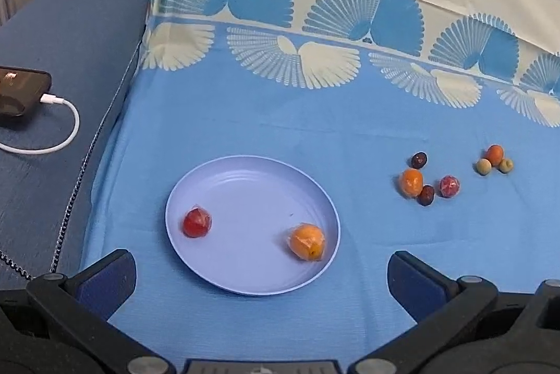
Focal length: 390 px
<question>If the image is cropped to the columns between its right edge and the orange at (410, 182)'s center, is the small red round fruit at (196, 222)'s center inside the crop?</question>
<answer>no</answer>
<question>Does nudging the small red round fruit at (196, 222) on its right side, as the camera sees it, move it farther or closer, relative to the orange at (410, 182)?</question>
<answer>farther</answer>
